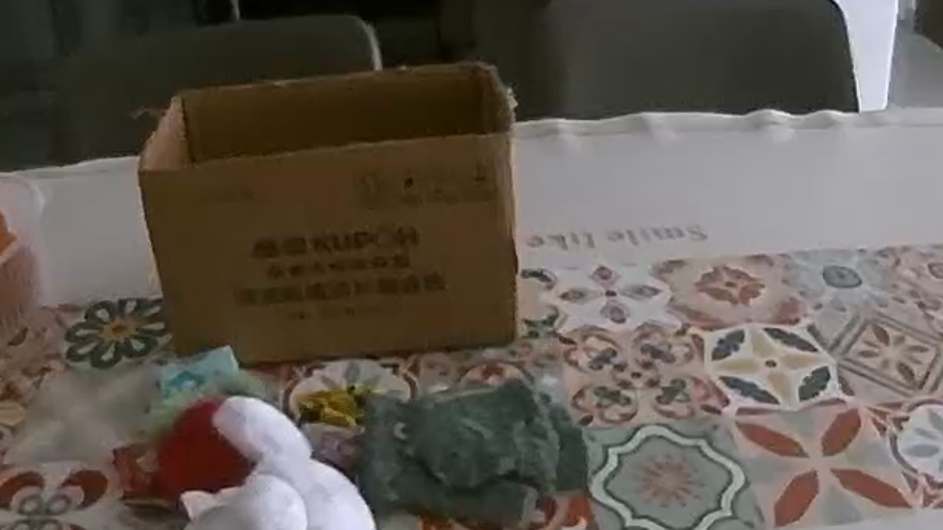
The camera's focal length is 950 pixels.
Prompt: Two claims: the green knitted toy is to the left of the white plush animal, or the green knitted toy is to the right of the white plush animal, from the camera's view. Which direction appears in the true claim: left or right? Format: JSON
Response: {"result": "right"}

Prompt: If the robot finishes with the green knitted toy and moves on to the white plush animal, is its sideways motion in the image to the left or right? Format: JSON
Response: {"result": "left"}

